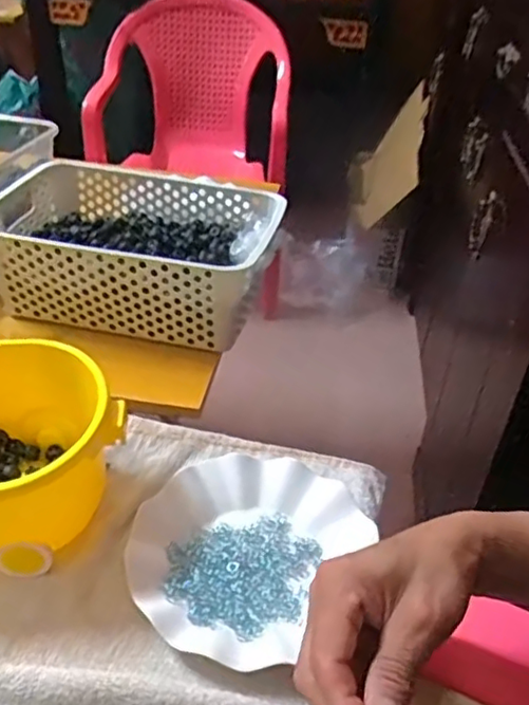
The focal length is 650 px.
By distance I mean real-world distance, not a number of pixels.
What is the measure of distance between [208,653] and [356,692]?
12.8 cm

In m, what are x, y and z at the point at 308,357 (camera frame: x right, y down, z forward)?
(0.098, 0.015, 1.442)

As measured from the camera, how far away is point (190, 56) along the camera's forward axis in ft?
5.254

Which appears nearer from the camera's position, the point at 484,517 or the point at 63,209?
the point at 484,517

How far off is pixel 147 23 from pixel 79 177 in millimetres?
902

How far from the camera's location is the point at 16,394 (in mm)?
556

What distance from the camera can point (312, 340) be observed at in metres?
1.511

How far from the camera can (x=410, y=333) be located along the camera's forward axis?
5.585ft

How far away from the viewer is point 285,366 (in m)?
1.443

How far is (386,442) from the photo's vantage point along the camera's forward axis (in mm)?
1491

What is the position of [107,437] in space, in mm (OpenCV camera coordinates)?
(-112, 61, 460)

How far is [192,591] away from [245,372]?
101.1 centimetres

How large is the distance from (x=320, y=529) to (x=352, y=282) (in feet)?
4.677

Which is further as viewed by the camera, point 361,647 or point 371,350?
point 371,350

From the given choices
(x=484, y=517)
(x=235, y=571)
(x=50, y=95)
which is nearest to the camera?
(x=484, y=517)

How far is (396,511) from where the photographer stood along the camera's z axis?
1501 millimetres

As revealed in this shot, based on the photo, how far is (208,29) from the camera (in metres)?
1.576

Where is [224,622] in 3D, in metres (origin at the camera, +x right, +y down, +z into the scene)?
(-0.027, 0.183, 0.430)

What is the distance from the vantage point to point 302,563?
486 millimetres

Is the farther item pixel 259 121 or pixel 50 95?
pixel 50 95

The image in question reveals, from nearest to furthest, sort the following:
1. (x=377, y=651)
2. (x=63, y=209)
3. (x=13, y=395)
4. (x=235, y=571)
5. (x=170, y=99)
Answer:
(x=377, y=651)
(x=235, y=571)
(x=13, y=395)
(x=63, y=209)
(x=170, y=99)

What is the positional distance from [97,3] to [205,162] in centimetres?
45.9

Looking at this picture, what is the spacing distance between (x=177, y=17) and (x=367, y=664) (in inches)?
61.63
